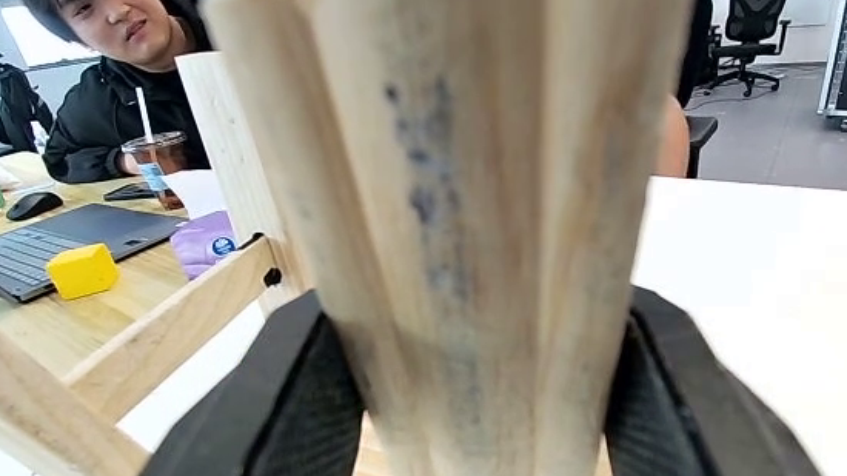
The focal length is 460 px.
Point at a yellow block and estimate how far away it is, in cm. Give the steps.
Position in the image: (82, 271)
Edges: (77, 249), (89, 295)
Size in pixels = sqrt((89 - 77)**2 + (295 - 249)**2) = 48 px
Physical size ~ 5.0 cm
Distance = focal length * physical size / size in pixels = 460 * 5.0 / 48 = 47.9 cm
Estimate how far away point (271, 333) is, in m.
0.07
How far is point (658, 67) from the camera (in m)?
0.05
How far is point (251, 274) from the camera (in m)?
0.22
